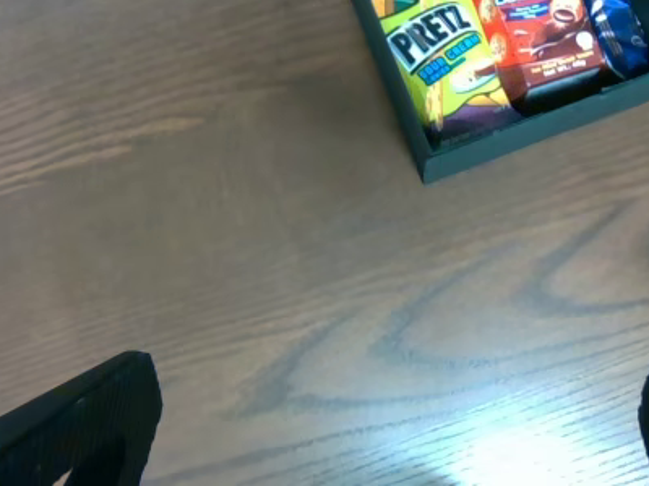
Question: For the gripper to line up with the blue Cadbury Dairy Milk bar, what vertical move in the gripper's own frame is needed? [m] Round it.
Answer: up by 0.01 m

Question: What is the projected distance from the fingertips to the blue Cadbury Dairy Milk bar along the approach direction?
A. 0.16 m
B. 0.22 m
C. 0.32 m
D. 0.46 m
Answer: C

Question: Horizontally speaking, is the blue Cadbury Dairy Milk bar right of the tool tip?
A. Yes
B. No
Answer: A

